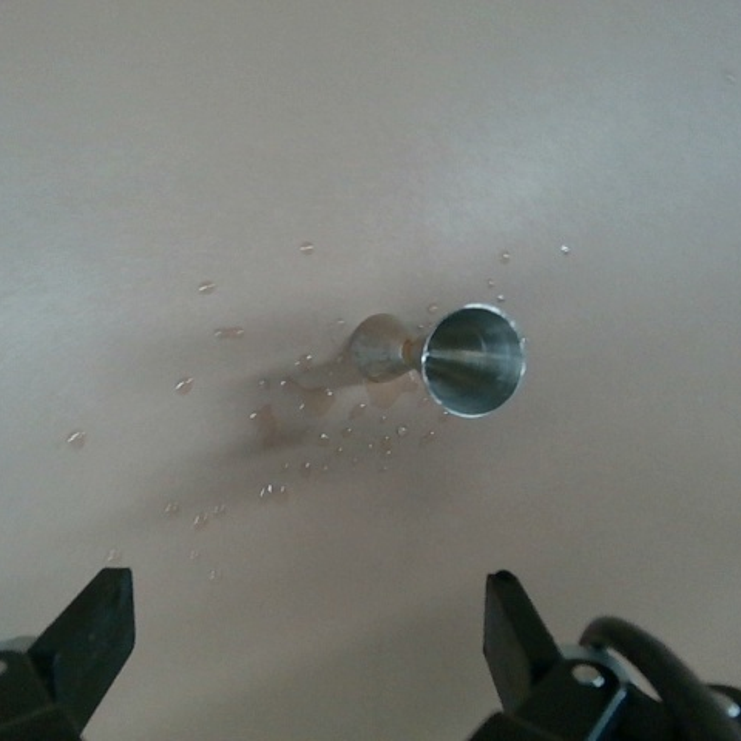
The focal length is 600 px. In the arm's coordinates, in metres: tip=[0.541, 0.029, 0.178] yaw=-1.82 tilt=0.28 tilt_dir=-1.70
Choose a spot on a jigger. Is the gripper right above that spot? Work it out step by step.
Jigger: pixel (485, 348)
Going straight down, the gripper lands at: (240, 470)
Gap right in the image ≈ 0.102 m
Gap up in the image ≈ 0.067 m
Image right, in the arm's axes = (cos(yaw), sin(yaw)) = (cos(-1.82), sin(-1.82)) = (-0.247, -0.969)
Image up, in the arm's axes = (-sin(yaw), cos(yaw)) = (0.969, -0.247)
Move = gap right × image right + gap up × image up = 0.102 × (-0.247, -0.969) + 0.067 × (0.969, -0.247) = (0.040, -0.115) m
Target = tip + move = (0.541, 0.029) + (0.040, -0.115) = (0.581, -0.086) m
Length of the move = √(0.040² + (-0.115)²) = 0.122 m
Lined up (within 0.02 m)? 0.122 ≥ 0.02, so no
